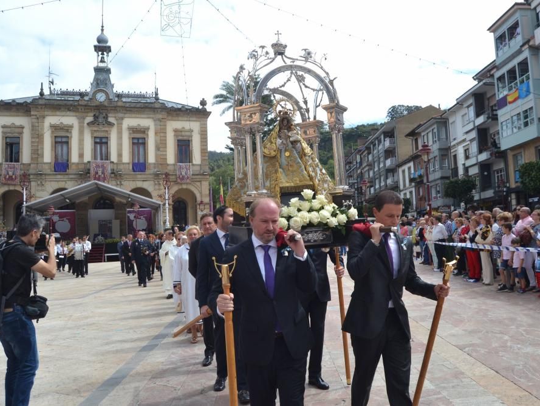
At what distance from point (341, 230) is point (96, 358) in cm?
427

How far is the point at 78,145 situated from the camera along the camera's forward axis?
39461mm

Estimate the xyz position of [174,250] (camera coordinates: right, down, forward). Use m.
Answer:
(-2.39, 1.18, 11.10)

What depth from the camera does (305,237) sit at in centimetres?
445

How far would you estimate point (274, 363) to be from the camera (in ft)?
10.4

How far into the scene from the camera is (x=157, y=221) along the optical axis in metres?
34.1

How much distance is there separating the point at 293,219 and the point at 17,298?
257 centimetres

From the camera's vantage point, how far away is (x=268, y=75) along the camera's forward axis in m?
7.42

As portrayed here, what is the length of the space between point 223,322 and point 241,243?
1.53 metres

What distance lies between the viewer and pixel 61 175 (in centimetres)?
3905

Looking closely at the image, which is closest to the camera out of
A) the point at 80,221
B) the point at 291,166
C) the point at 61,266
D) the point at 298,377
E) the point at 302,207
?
the point at 298,377

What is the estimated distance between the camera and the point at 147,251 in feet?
54.4

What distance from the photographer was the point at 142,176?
132ft

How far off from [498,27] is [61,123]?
35.9 m

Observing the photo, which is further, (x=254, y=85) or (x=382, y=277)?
(x=254, y=85)

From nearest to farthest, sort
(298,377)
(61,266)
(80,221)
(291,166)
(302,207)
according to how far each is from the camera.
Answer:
(298,377) < (302,207) < (291,166) < (61,266) < (80,221)

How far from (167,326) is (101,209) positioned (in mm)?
30961

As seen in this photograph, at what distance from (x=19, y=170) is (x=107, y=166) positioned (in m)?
7.28

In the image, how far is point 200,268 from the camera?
16.8 ft

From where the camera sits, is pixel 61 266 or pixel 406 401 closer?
pixel 406 401

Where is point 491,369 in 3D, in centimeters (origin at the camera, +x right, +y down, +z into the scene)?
(255, 191, 504)

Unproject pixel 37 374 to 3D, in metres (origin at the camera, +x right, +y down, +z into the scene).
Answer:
(-3.04, 2.23, 5.85)

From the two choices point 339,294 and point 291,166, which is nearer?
point 339,294
